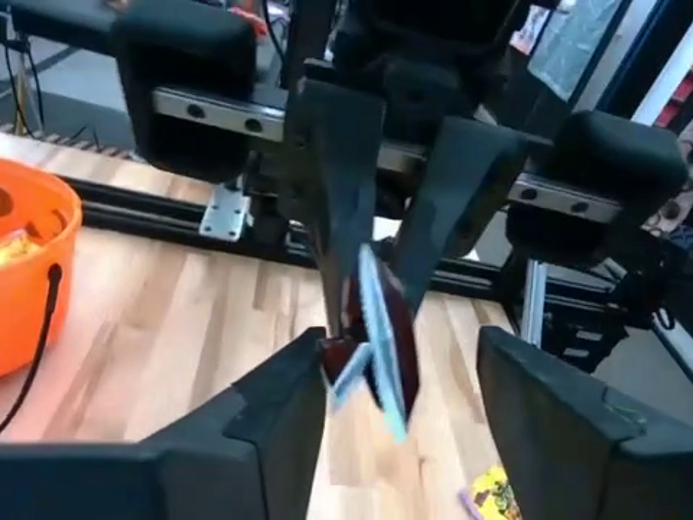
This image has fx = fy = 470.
Operator: camera to the spot at (x=228, y=171) distance pls
[inches] Digits only.
Robot: 7.3
Operator: Please tell me the depth of the spot at (x=145, y=28) as seen from the camera. [inches] Digits only.
Robot: 5.4
Operator: Which of the spot at (x=506, y=285) or the spot at (x=409, y=449) is the shorter distance from the camera?
Robot: spot at (x=409, y=449)
Operator: Please compute the straight-line distance between the spot at (x=659, y=198) and the spot at (x=552, y=240). [inches] Digits only.
Robot: 1.6
Operator: Work out how far the spot at (x=228, y=171) is from the spot at (x=456, y=275). [inches] Digits only.
Robot: 22.2
Operator: Distance from the spot at (x=145, y=28) to the spot at (x=409, y=449), in inches? Digits only.
Robot: 16.7
Operator: Of the two, the spot at (x=659, y=198) and the spot at (x=456, y=275), which is closest to the camera?
Robot: spot at (x=659, y=198)
Operator: How much distance separates the camera from the spot at (x=552, y=240), in inches? Digits only.
Robot: 7.3
